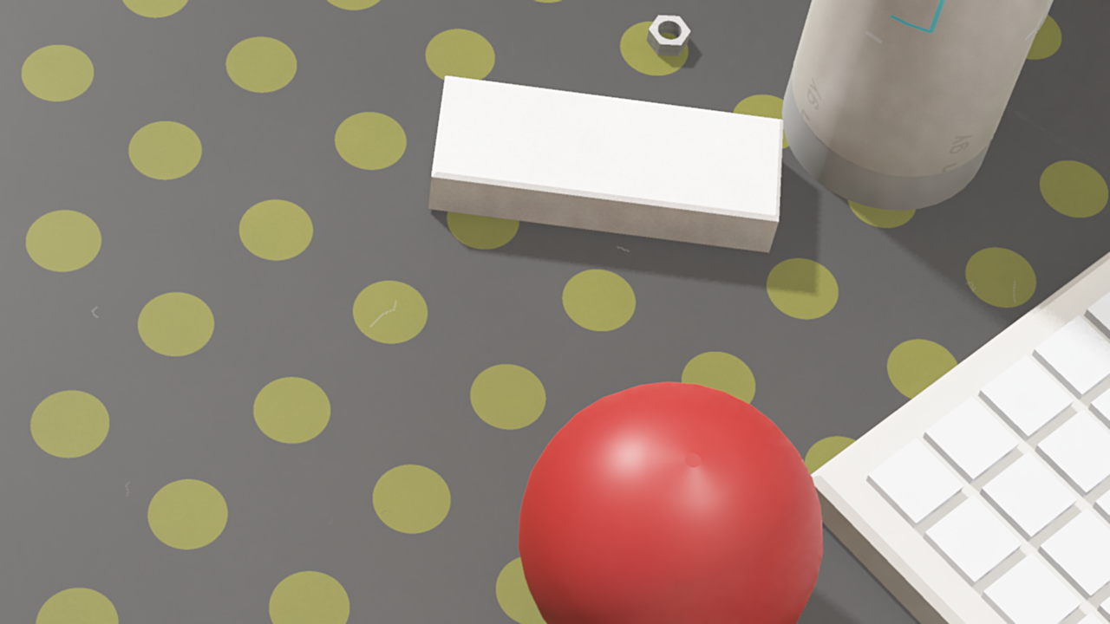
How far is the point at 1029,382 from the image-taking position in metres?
0.606

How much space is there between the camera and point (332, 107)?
25.60 inches

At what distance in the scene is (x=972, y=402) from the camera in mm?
602

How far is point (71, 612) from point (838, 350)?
19.6 centimetres

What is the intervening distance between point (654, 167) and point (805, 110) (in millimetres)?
43

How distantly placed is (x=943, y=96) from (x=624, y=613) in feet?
0.532

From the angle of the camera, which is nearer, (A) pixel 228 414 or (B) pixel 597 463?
(B) pixel 597 463

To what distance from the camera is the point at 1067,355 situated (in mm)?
612

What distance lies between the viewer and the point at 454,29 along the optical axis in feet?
2.192

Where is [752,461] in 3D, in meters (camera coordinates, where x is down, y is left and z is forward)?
(0.031, -0.041, 0.532)

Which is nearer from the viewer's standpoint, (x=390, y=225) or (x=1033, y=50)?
(x=390, y=225)

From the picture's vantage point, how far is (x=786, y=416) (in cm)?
61.4

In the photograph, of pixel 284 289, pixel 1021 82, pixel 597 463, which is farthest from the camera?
pixel 1021 82

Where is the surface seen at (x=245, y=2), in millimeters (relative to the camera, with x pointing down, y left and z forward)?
(-82, 81, 666)

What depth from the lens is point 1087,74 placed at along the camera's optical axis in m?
0.682

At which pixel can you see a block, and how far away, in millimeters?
(607, 165), 629 millimeters

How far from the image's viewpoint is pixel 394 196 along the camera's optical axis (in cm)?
63.7

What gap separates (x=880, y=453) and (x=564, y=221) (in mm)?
101
